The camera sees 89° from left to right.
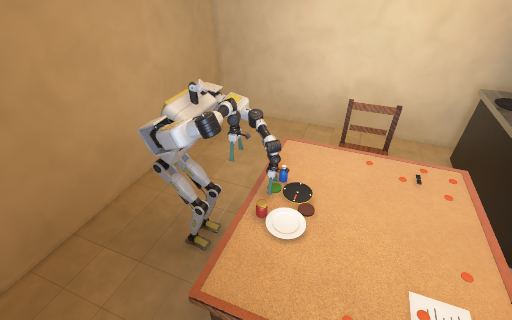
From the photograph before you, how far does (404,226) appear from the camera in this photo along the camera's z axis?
152.7 cm

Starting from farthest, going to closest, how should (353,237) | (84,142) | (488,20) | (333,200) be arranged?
1. (488,20)
2. (84,142)
3. (333,200)
4. (353,237)

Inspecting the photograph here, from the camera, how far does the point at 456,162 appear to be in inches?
124.57

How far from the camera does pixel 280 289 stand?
122.9 cm

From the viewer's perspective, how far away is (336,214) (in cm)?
160.7

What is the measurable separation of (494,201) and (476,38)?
187.0 cm

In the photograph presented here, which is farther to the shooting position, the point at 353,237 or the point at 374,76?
the point at 374,76

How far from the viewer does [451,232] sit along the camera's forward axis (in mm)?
1489

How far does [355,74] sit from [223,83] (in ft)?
6.893

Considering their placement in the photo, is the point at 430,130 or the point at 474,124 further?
the point at 430,130

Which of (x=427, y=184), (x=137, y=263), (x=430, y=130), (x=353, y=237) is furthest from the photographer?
(x=430, y=130)

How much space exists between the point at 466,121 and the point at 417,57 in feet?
3.552

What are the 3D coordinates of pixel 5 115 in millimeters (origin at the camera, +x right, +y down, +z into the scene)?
(-1722, -306, 1785)

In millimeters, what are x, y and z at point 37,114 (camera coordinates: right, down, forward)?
(-1654, -344, 1966)

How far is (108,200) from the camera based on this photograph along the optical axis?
276.2 centimetres

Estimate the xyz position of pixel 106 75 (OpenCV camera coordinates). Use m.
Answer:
(-1.400, -0.791, 2.432)

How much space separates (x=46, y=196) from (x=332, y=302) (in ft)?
7.640

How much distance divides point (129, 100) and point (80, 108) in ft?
1.785

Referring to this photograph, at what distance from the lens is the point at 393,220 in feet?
5.133

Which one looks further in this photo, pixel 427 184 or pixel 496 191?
pixel 496 191

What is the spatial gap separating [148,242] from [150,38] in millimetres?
2134

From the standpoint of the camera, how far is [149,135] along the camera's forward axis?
4.726 ft

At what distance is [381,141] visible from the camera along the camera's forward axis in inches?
147.67
